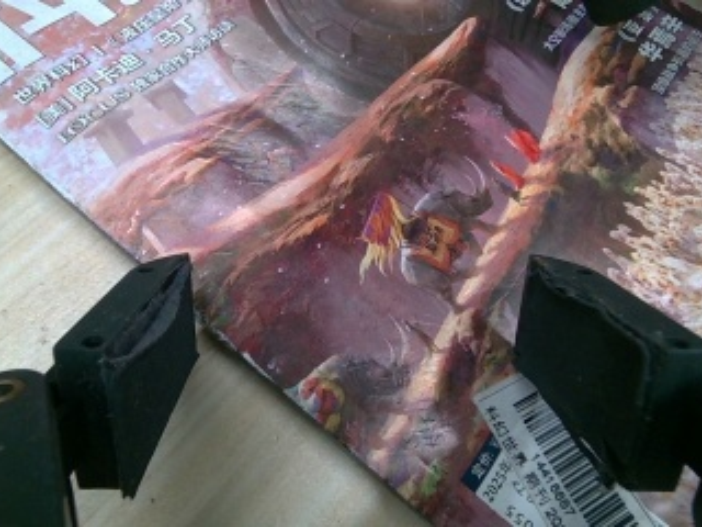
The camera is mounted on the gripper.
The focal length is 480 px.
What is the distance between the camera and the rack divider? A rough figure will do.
not found
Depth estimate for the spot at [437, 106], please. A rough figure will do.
around 15 centimeters
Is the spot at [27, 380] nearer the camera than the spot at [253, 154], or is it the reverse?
the spot at [27, 380]
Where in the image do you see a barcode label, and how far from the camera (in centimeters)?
[556, 455], 11 centimeters
